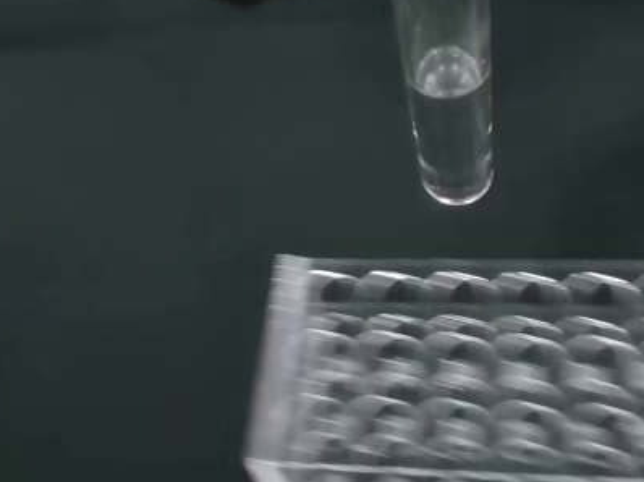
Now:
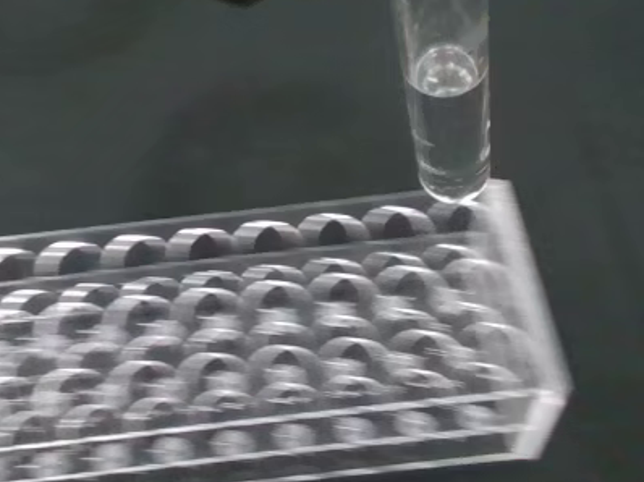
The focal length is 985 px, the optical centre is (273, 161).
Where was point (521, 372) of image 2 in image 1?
out of view
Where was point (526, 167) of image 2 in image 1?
out of view
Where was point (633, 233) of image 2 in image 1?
out of view
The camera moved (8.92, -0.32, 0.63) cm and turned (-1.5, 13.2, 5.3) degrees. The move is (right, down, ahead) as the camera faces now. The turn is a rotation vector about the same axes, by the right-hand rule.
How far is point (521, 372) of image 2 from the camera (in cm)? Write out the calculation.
In image 1: out of view, so can't triangulate
Depth ~ 35.8 cm
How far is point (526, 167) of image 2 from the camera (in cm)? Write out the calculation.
In image 1: out of view, so can't triangulate
Depth ~ 45.8 cm
